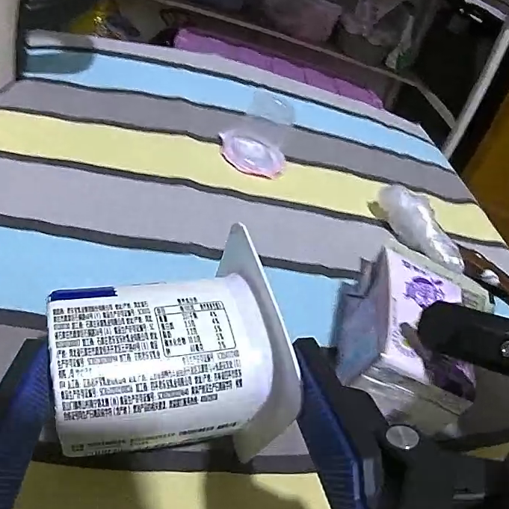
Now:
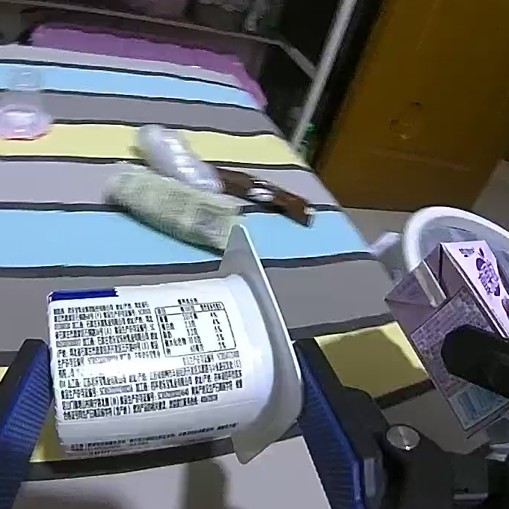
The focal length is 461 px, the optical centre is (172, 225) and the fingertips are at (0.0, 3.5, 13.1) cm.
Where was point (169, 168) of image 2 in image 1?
[423, 241]
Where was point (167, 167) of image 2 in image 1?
[420, 239]
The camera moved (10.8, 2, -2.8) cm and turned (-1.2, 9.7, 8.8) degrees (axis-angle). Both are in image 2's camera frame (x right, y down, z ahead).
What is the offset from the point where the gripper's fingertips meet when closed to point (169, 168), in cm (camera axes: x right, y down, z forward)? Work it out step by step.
Match in image 1: (423, 241)
Lens distortion: too large to triangulate
Depth by eye ~ 30.3 cm
Right of the camera = (x - centre x) * depth / focal length = (169 - 172) * 30.3 / 461 = -0.2 cm
Down from the camera = (y - centre y) * depth / focal length = (168 - 225) * 30.3 / 461 = -3.7 cm
Offset = (right, down, depth) - fingertips = (-0.2, -3.7, 30.3) - (0.0, 3.5, 13.1) = (-0.2, -7.2, 17.2) cm
If I closed now, would that point be between the fingertips? no
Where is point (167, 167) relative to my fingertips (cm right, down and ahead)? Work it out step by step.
Match in image 1: (420, 239)
Lens distortion: too large to triangulate
Depth by eye ~ 30.4 cm
Right of the camera = (x - centre x) * depth / focal length = (167 - 172) * 30.4 / 461 = -0.3 cm
Down from the camera = (y - centre y) * depth / focal length = (167 - 225) * 30.4 / 461 = -3.8 cm
Offset = (right, down, depth) - fingertips = (-0.3, -3.8, 30.4) - (0.0, 3.5, 13.1) = (-0.3, -7.3, 17.3) cm
If I closed now, would that point be between the fingertips? no
